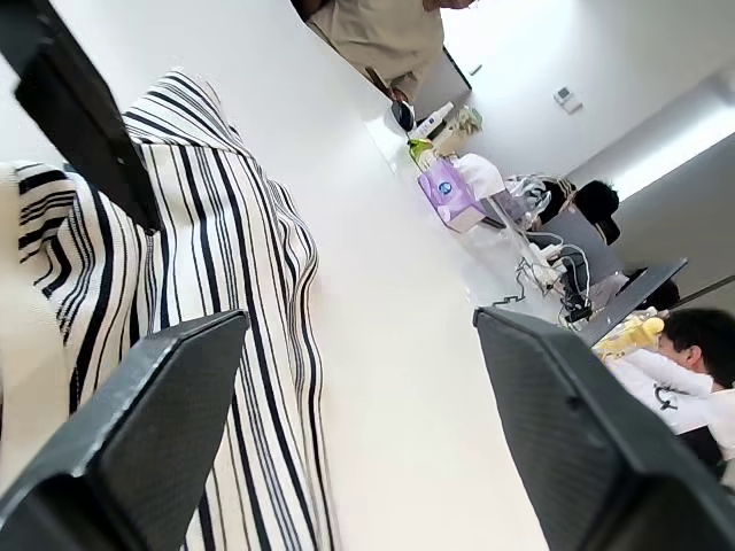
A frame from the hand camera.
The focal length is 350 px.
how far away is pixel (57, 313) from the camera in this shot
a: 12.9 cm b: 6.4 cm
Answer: a: 12.9 cm
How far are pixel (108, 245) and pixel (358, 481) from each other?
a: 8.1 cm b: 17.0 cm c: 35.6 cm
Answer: b: 17.0 cm
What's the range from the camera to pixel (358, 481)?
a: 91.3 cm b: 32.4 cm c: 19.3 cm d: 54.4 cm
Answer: c: 19.3 cm
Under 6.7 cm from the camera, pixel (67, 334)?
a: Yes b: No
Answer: b: No
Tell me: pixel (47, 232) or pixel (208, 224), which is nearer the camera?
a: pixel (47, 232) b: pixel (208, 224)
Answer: a: pixel (47, 232)
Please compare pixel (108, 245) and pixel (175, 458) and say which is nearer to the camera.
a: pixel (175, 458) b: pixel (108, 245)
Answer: a: pixel (175, 458)
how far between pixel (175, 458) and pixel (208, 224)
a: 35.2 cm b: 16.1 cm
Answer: b: 16.1 cm
